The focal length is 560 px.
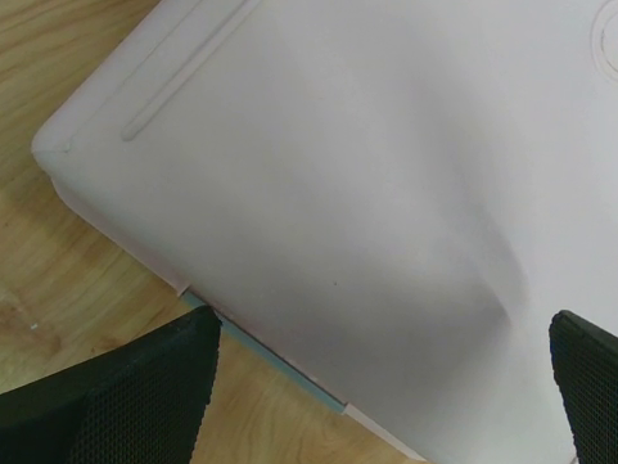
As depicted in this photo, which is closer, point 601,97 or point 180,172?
point 180,172

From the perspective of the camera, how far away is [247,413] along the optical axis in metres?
0.229

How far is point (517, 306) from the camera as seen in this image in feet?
0.529

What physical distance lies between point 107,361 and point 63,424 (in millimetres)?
25

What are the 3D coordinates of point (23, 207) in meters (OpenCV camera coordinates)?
(-0.096, -0.008, 0.203)

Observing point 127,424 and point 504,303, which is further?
point 504,303

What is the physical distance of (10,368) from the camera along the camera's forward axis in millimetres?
207

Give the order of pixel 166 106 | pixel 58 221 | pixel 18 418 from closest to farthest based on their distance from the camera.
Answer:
pixel 18 418 → pixel 166 106 → pixel 58 221

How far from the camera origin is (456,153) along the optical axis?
15.3 centimetres

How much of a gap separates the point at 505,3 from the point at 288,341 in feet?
0.371

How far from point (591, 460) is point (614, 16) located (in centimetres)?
13.5

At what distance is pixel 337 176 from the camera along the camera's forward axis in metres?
0.145

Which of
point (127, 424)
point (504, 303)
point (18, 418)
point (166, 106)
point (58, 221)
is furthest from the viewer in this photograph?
point (58, 221)

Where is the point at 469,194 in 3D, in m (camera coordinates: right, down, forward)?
(0.046, -0.011, 0.155)

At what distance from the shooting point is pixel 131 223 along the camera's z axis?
13.8 centimetres

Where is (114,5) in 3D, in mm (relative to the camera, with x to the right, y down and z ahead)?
(-65, -77, 202)

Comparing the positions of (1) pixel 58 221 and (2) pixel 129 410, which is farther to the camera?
(1) pixel 58 221

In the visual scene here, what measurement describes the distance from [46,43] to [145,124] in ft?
0.291

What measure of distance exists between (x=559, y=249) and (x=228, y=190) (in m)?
0.102

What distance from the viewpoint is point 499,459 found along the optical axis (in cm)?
16.3

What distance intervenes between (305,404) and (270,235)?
0.116 metres

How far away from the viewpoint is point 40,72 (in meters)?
0.199

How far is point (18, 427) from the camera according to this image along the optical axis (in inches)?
2.94
